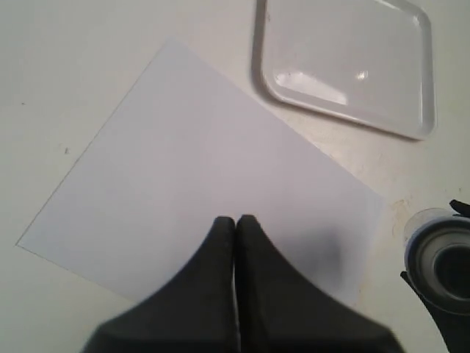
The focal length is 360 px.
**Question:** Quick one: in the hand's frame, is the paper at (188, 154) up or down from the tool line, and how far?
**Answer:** 3.6 centimetres down.

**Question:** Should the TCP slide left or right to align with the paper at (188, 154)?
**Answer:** Left.

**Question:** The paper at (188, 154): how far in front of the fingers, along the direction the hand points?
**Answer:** 20.2 centimetres.

